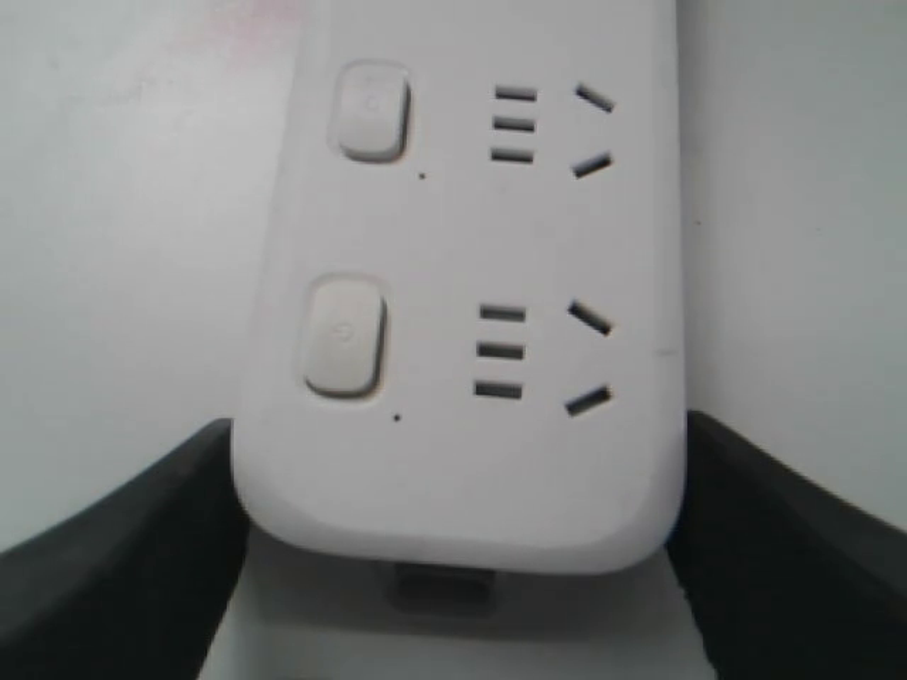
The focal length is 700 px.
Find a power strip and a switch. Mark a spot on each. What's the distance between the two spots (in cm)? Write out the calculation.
Power strip: pixel (464, 381), depth ~ 9.9 cm
Switch: pixel (373, 99), depth ~ 11.3 cm
Difference in the image plane ~ 4.6 cm
Depth difference = 11.3 - 9.9 = 1.4 cm
Distance = sqrt(difference in the image plane**2 + depth difference**2) = sqrt(4.6**2 + 1.4**2) = 4.8 cm
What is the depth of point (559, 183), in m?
0.110
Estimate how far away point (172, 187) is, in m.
0.147
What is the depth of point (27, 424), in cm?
13.1
